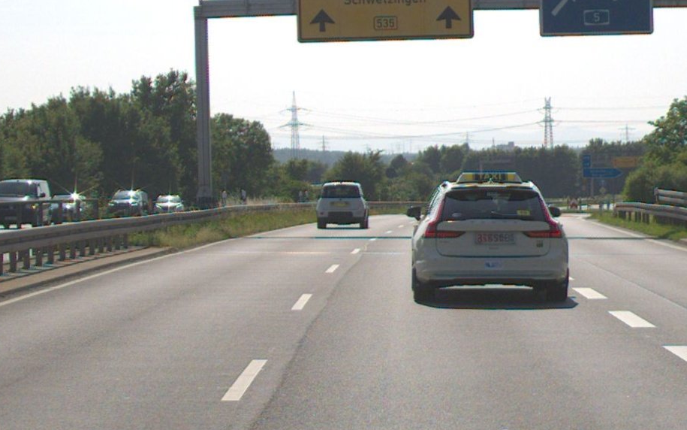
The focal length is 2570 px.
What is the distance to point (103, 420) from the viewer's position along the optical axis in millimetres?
16148

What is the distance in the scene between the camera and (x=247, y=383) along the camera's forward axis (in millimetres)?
19077

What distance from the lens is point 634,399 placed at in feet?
58.2

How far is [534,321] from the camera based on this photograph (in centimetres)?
2718

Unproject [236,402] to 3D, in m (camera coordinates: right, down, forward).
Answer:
(-0.72, 1.26, 17.41)

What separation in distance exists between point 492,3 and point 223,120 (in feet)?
28.7

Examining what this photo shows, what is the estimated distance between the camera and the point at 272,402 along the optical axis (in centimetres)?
1744

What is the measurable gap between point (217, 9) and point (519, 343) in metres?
53.8

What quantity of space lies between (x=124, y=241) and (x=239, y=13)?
27646mm

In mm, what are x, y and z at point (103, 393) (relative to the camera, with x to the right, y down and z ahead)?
(-1674, 1236, 18099)

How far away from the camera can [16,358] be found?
2157 centimetres

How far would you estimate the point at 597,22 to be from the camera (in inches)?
2996

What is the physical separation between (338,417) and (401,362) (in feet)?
15.8

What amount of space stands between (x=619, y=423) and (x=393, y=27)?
60.9 m

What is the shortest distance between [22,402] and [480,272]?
12.4m

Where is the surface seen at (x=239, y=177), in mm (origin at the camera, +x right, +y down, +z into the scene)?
(-3103, -1094, 77066)

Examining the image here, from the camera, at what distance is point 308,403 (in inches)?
687

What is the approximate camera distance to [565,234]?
1155 inches
